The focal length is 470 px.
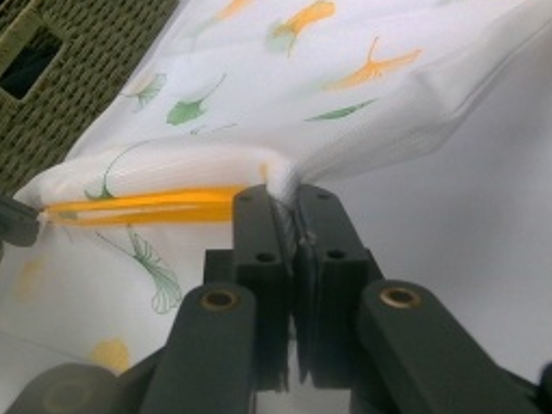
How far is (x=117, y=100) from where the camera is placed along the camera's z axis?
48.6 centimetres

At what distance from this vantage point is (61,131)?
1.504 feet

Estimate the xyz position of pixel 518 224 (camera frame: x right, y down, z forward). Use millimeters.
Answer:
(89, 6, 180)

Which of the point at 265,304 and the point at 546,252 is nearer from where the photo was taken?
the point at 265,304

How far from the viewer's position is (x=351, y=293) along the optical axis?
80mm

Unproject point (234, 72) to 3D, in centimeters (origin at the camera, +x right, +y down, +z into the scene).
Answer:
(-3.3, -10.7, 37.3)

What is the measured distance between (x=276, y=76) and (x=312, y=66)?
3.1 cm

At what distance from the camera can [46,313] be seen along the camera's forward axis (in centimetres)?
32.6

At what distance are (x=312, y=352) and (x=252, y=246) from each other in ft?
0.07

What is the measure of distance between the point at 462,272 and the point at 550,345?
0.04 m

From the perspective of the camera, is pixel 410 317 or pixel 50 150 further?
pixel 50 150

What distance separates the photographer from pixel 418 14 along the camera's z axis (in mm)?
283

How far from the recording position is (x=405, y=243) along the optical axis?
0.20m

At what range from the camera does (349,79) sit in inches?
11.19

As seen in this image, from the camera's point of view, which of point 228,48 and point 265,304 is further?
point 228,48

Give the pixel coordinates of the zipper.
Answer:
(150, 204)

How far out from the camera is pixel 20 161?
431mm

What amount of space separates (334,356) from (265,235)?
25 millimetres
